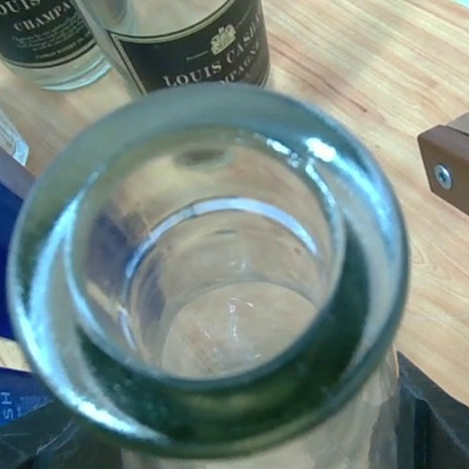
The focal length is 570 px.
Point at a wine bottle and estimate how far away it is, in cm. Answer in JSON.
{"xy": [178, 23], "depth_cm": 23.7}
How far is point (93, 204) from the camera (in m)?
0.078
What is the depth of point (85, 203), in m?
0.077
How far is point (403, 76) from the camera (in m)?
0.343
